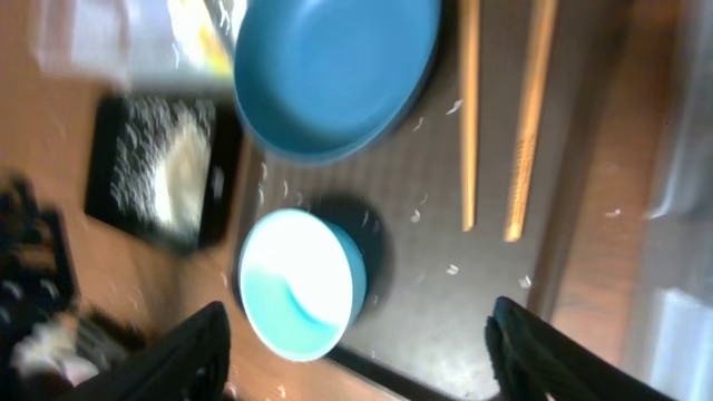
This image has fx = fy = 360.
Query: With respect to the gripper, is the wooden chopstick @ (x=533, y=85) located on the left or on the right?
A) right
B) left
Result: A) right
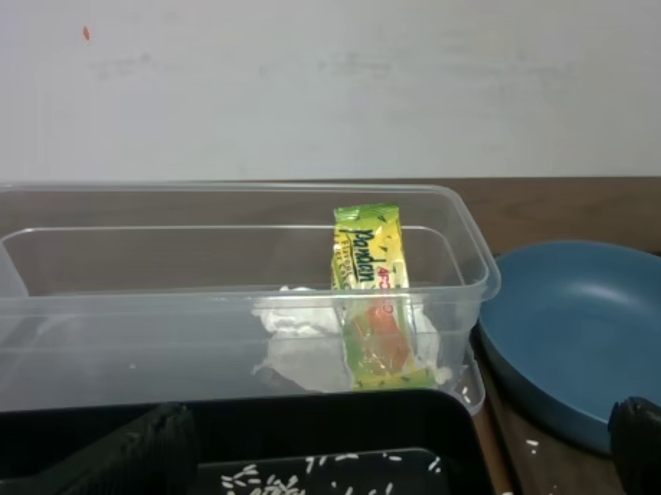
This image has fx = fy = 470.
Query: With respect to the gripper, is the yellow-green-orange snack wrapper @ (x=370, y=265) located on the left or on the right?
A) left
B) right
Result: A) left
